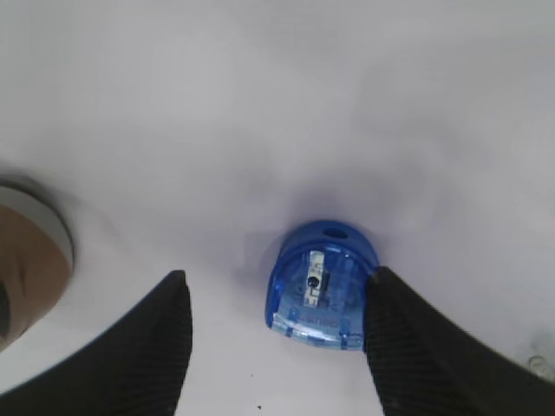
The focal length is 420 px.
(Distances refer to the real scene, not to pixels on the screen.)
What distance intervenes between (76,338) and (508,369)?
0.17 m

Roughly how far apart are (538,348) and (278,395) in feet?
0.31

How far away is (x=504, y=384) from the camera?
6.7cm

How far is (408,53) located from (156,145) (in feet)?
0.28

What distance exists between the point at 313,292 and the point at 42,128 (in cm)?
11.0

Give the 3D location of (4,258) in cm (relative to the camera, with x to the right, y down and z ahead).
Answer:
(-8.3, 2.0, 13.0)

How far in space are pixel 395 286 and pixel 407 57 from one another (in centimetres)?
6.5

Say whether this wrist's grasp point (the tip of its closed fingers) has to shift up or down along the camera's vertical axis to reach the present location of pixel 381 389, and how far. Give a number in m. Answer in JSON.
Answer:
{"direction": "down", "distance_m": 0.023}

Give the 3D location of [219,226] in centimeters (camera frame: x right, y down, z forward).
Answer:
(-2.1, 1.2, 15.0)

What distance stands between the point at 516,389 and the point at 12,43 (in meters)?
0.17

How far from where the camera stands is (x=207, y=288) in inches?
6.25

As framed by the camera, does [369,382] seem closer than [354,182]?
No

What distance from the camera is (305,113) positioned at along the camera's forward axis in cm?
13.3

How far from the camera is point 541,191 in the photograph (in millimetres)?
127

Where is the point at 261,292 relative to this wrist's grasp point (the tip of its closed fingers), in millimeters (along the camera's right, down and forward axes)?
(-5, 11, 34)

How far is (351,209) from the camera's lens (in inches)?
5.49

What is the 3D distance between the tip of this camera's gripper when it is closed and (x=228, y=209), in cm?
3.7

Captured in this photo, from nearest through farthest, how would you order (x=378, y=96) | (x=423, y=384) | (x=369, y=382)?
(x=423, y=384) → (x=378, y=96) → (x=369, y=382)

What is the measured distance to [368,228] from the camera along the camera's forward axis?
5.53 inches

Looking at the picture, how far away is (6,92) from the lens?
5.89 inches

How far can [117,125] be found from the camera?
0.15 meters

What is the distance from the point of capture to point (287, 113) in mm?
134

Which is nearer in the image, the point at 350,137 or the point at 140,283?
the point at 350,137

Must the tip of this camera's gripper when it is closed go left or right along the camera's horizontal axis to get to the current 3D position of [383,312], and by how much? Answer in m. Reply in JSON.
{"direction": "right", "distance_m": 0.026}

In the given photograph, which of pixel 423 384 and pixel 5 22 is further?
pixel 5 22

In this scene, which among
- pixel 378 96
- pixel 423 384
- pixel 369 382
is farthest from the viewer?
pixel 369 382

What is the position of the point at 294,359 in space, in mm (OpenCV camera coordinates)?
(6, 63, 161)
